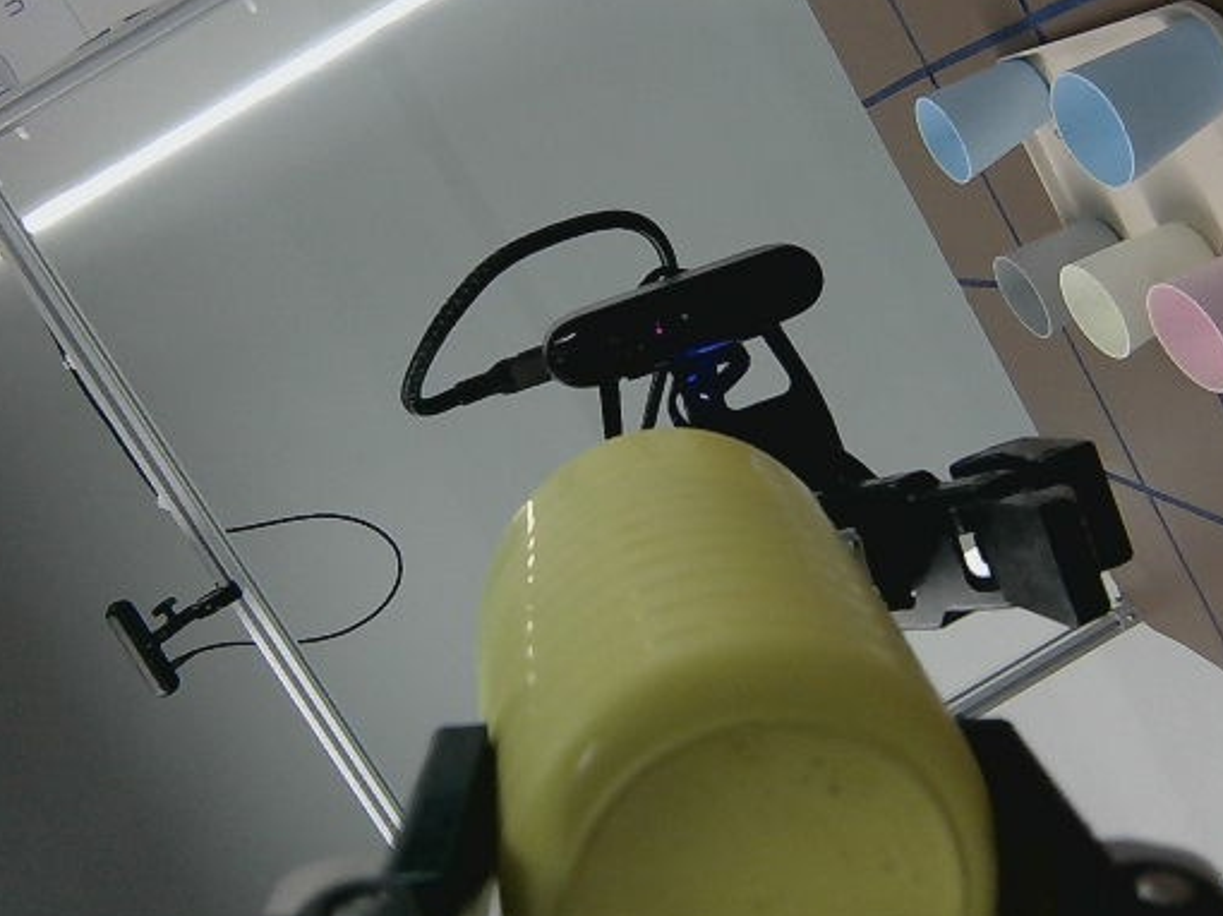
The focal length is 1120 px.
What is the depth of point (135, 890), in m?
2.408
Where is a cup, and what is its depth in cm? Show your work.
Location: (1128, 106)
Opposite edges: (1123, 49), (1169, 149)
Apparent size = √((1169 − 1123)² + (149 − 49)²) = 110 px
Real size ≈ 6.3 cm
Depth = focal length × real size / apparent size = 1120 × 6.3 / 110 = 64.1 cm
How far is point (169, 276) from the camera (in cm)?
228.7
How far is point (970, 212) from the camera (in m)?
1.173
